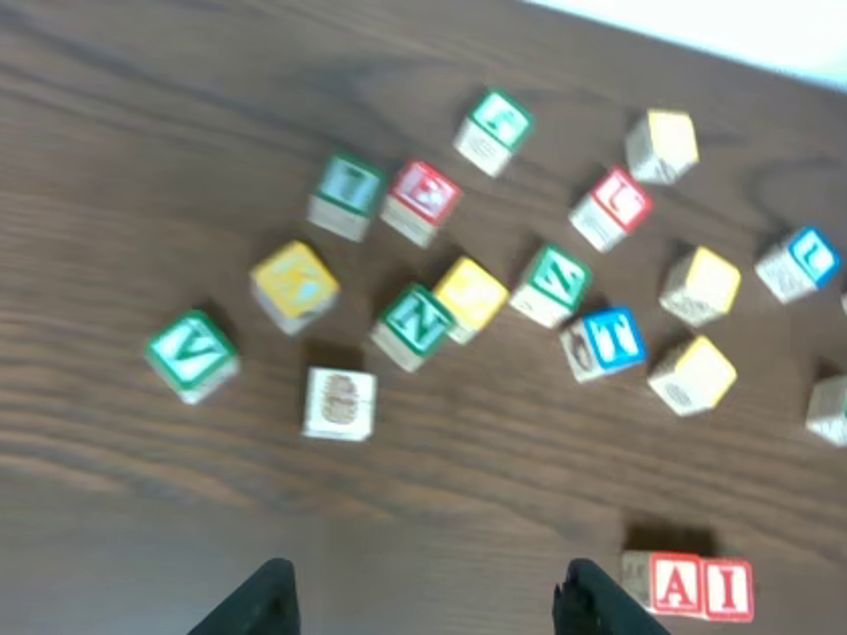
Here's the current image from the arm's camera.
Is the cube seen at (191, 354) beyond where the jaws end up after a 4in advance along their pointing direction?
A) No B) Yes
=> B
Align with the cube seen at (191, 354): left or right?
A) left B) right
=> A
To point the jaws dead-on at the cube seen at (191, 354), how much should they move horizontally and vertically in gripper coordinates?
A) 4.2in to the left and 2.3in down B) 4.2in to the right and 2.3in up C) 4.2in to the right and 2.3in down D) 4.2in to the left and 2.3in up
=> A
